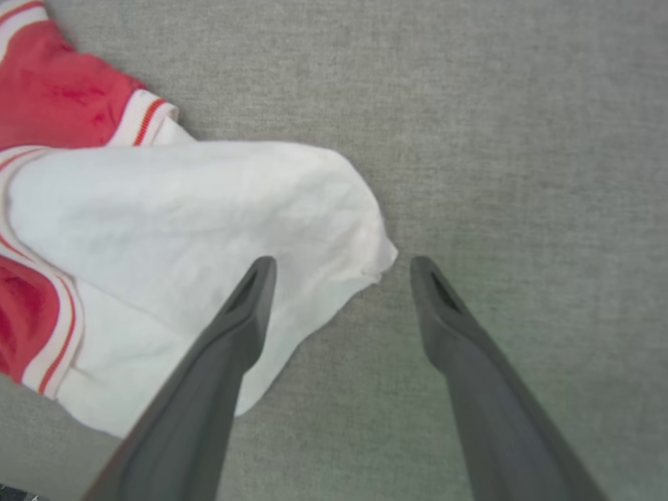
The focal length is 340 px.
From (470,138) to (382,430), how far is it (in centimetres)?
11.1

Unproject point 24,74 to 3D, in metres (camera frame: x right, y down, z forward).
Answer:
(-0.127, -0.072, 0.132)

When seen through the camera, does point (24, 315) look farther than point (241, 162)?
Yes

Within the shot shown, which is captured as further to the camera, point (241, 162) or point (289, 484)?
point (289, 484)

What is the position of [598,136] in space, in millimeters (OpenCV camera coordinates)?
(93, -40, 115)

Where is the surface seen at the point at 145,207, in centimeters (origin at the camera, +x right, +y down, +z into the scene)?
(-5.7, -1.3, 10.3)

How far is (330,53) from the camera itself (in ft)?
0.410

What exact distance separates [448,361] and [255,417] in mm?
86

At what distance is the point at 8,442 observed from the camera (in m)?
0.149

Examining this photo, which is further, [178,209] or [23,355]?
[23,355]

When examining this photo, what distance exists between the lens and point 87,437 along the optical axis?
0.142 metres

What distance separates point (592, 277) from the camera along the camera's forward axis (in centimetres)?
11.5

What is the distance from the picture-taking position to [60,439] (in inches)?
5.69

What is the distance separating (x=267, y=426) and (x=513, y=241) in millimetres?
114

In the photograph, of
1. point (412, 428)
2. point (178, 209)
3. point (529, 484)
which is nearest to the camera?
point (529, 484)

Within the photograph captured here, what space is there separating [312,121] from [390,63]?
0.035m

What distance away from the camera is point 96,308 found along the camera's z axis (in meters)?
0.122

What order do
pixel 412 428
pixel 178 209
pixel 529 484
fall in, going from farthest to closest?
1. pixel 412 428
2. pixel 178 209
3. pixel 529 484

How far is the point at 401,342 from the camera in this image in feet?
0.404

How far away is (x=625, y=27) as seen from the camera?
0.115 metres

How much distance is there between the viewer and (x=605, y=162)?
0.114 meters

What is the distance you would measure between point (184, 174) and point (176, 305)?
0.043m

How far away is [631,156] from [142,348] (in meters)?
0.186
